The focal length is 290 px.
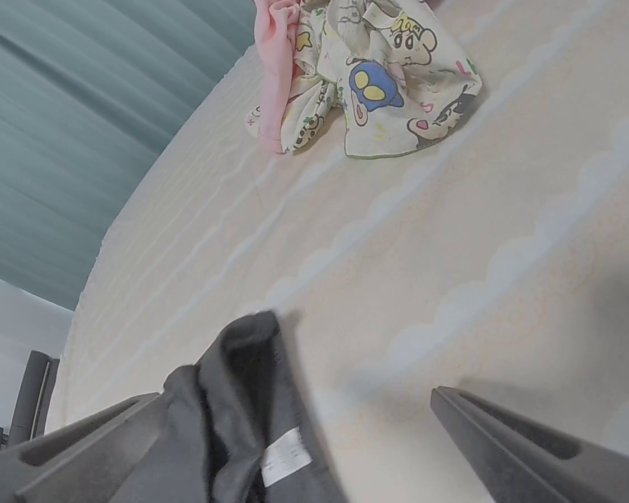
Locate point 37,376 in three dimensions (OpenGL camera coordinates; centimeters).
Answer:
(-198.5, -92.0, -144.5)

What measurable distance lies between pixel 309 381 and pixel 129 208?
3.893 ft

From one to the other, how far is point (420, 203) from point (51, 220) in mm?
2217

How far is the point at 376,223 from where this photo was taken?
0.553ft

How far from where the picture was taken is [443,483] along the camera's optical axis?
0.09 metres

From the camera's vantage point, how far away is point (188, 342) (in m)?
0.25

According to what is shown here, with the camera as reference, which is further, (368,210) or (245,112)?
(245,112)

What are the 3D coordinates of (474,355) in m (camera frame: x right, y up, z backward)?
(0.064, -0.041, -0.104)

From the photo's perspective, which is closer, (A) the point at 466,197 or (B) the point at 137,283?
(A) the point at 466,197

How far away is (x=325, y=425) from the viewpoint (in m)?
0.13

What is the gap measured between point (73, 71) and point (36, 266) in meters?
1.50

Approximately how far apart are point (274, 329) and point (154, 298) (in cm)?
27.0

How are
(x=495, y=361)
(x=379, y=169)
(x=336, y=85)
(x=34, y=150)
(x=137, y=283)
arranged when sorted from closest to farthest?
(x=495, y=361)
(x=379, y=169)
(x=336, y=85)
(x=137, y=283)
(x=34, y=150)

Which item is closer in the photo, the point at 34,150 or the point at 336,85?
the point at 336,85

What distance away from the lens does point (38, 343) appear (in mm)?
1576

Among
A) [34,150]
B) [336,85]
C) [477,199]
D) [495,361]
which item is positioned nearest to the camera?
[495,361]

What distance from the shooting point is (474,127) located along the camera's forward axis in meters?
0.15

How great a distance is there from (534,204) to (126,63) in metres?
1.64

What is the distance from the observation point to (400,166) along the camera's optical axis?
0.17m

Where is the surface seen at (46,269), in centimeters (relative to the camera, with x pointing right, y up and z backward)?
(-202.0, -13.8, -166.3)

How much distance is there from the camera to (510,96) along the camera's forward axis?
0.459 feet

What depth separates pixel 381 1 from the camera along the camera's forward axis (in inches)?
6.45

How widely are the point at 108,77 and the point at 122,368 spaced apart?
1.46 meters
